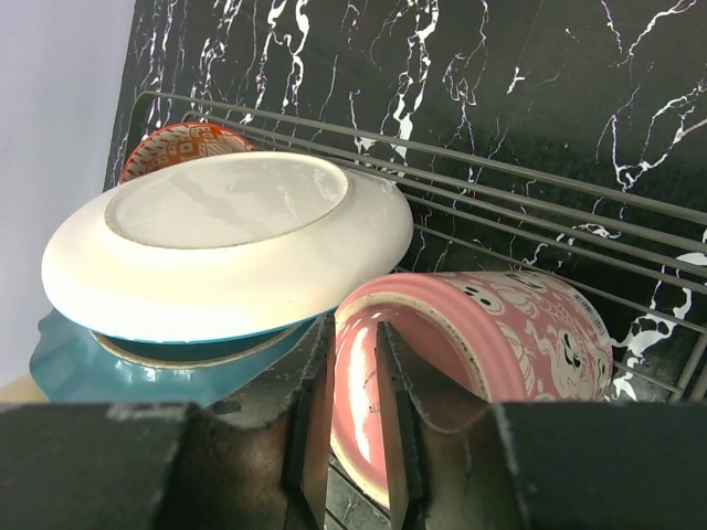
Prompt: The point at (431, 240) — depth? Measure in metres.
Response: The point at (431, 240) sits about 0.300 metres away.

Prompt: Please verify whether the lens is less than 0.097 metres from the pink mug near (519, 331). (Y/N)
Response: N

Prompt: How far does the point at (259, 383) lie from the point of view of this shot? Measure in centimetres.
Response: The camera is 8.8 centimetres from the point at (259, 383).

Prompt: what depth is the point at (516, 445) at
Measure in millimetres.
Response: It's roughly 31 millimetres from the lens.

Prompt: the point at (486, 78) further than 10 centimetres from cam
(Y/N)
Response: Y

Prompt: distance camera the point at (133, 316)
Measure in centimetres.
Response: I'd say 17.5 centimetres.

